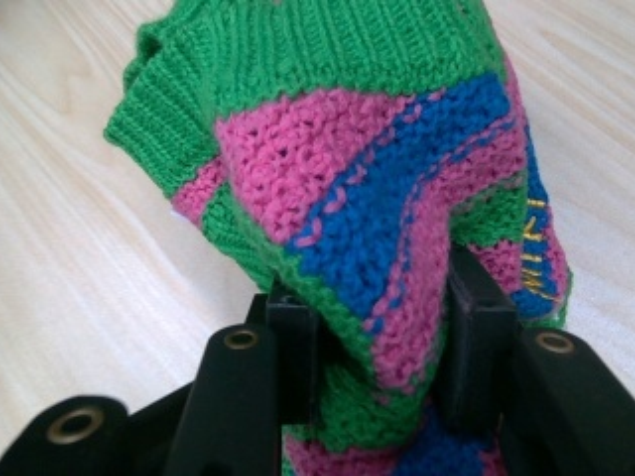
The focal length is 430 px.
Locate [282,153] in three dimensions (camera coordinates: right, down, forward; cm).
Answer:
(-0.6, -1.4, 7.3)

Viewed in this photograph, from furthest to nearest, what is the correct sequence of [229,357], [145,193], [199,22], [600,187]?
[145,193] > [600,187] > [199,22] > [229,357]

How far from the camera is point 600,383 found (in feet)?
0.194

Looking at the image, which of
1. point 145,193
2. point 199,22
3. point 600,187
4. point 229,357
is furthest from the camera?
point 145,193

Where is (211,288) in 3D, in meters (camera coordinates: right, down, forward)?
(-0.046, 0.022, 0.190)

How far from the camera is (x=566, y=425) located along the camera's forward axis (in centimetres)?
5.2

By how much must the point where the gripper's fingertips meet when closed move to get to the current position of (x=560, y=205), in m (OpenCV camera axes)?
(0.087, -0.020, 0.060)

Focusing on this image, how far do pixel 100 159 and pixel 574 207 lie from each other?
218 mm

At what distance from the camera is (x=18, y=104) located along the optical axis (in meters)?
0.233

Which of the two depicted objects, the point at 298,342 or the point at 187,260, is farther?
the point at 187,260

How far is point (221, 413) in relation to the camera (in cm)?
5.5

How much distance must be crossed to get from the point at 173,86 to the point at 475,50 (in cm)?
6.1

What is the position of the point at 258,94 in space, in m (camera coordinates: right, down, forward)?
(-0.010, -0.025, 0.075)

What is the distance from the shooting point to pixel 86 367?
192 millimetres

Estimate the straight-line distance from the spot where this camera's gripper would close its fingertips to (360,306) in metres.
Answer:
0.042

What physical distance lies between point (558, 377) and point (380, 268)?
3.0 centimetres

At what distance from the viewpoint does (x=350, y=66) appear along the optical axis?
76 mm

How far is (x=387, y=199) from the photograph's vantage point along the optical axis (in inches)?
2.96

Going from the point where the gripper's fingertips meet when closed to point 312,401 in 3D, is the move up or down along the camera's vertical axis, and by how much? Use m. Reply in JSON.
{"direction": "down", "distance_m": 0.023}

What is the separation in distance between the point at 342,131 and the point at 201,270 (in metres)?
0.135

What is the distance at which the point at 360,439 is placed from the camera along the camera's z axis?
79mm

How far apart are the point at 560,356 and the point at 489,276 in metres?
0.020

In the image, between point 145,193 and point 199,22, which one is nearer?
point 199,22

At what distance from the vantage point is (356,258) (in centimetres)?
7.1

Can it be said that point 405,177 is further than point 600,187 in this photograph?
No

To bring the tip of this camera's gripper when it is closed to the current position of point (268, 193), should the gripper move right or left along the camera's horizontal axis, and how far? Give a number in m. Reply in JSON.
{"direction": "left", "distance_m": 0.020}

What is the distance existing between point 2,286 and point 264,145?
0.659 feet
